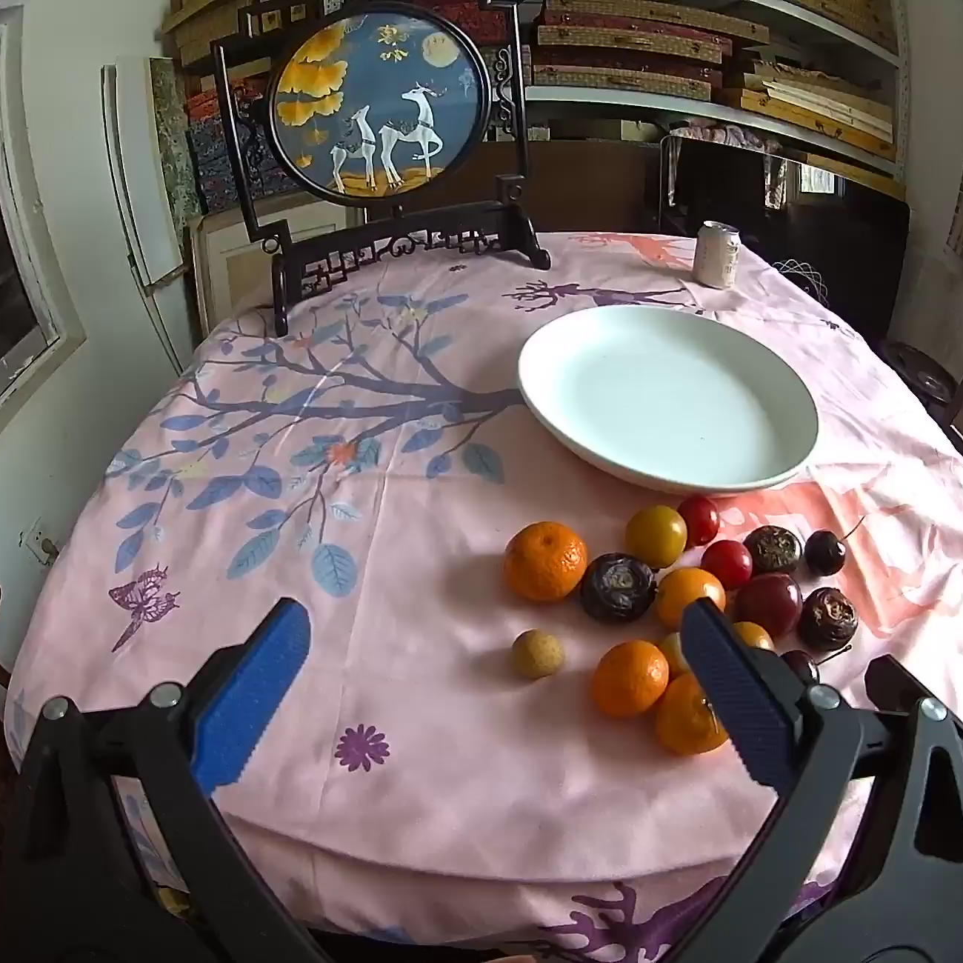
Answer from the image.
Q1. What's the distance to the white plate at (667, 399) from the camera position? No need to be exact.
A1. 36 centimeters

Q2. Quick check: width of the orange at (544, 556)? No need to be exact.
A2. 4 centimeters

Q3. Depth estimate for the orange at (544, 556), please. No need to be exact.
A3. 23 centimeters

